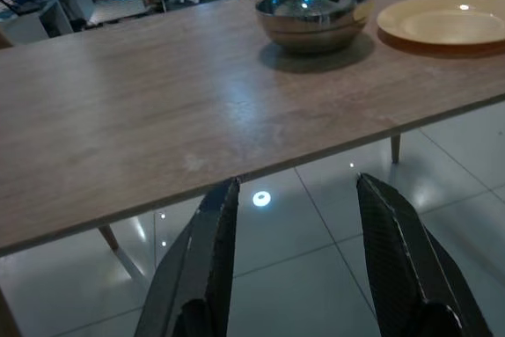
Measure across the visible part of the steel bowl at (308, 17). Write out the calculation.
Physical size ≈ 13.5 cm
Edges: (258, 17), (367, 17)
Apparent size = 367 − 258 = 109 px
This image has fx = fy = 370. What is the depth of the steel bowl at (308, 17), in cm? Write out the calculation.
Depth = focal length × physical size / apparent size = 370 × 13.5 / 109 = 45.8 cm
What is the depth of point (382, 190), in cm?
10.2
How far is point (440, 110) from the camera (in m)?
0.33
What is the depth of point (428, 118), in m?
0.33
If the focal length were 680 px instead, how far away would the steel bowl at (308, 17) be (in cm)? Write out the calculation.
Depth = focal length × physical size / apparent size = 680 × 13.5 / 109 = 84.2 cm
